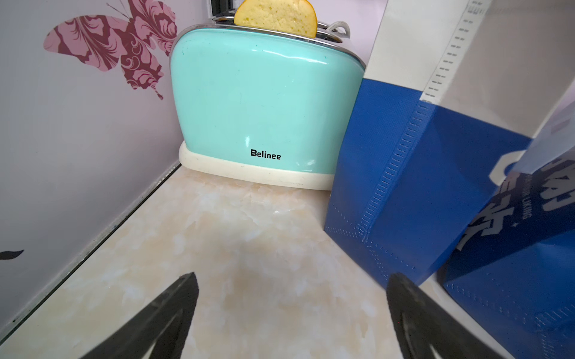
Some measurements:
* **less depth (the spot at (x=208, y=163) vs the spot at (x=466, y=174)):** spot at (x=466, y=174)
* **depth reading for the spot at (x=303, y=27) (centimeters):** 22.7
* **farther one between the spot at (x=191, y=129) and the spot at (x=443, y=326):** spot at (x=191, y=129)
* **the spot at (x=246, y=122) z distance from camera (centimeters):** 24.1
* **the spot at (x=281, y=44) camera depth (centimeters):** 19.5
